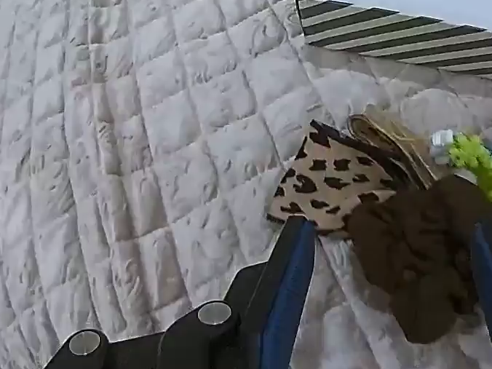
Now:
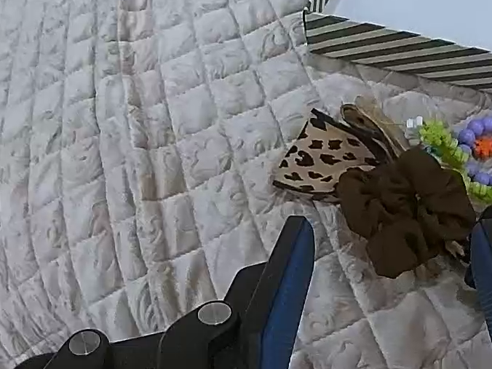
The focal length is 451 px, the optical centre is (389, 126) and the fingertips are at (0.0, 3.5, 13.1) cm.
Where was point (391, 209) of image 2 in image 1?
[420, 254]
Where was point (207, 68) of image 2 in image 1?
[187, 70]
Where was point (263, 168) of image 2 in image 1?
[255, 197]
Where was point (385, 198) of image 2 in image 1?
[412, 240]
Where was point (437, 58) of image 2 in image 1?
[463, 48]
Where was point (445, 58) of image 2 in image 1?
[473, 48]
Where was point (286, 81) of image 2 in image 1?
[280, 82]
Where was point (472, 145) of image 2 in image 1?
out of view
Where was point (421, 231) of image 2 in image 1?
[463, 287]
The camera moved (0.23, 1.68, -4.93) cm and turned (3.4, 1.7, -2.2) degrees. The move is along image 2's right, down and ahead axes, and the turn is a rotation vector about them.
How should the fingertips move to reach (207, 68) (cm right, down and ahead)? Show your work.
Same point in image 1: (187, 70)
Lens distortion: large, but it has little effect on this depth
Corrected for the turn = (187, 70) rotated by (-3.4, -1.7, 2.2) degrees = (174, 88)
Shift in x = 174 − 207 = -33 px
Pixels from centre = 174 − 389 = -215 px
Depth = (focal length × move right − pixels from centre × move ahead) ÷ shift = (451 × 0.23 − (-215) × (-4.93)) ÷ (-33) = (103.73 − 1059.95) ÷ (-33) = -956.22 ÷ (-33) = 29.0 cm
Right of the camera ≈ -12.5 cm
Down from the camera ≈ -4.0 cm
Offset = (right, down, depth) − fingertips = (-12.5, -4.0, 29.0) − (0.0, 3.5, 13.1) = (-12.5, -7.5, 15.9) cm
Between the fingers? no
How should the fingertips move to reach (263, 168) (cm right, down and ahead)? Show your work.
Same point in image 1: (255, 197)
Lens distortion: small
Corrected for the turn = (255, 197) rotated by (-3.4, -1.7, 2.2) degrees = (236, 220)
Shift in y = 220 − 168 = 52 px
Pixels from centre = 220 − 126 = 94 px
Depth = (focal length × move down − pixels from centre × move ahead) ÷ shift = (451 × 1.68 − 94 × (-4.93)) ÷ 52 = (757.68 − (-463.42)) ÷ 52 = 1221.1 ÷ 52 = 23.5 cm
Right of the camera ≈ -6.8 cm
Down from the camera ≈ 2.3 cm
Offset = (right, down, depth) − fingertips = (-6.8, 2.3, 23.5) − (0.0, 3.5, 13.1) = (-6.8, -1.2, 10.4) cm
Between the fingers? no
